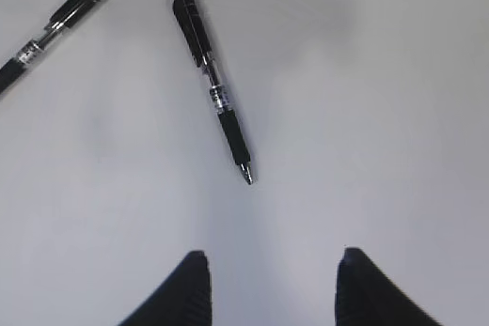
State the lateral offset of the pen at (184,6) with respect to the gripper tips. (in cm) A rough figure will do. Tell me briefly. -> From here, 5 cm to the left.
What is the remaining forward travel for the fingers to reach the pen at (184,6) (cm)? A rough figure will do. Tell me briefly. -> 23 cm more.
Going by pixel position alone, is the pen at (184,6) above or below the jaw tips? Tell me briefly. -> In the photo, the pen at (184,6) is above the jaw tips.
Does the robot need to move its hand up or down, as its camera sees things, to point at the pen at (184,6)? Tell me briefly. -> Shift up, then it points at the pen at (184,6).
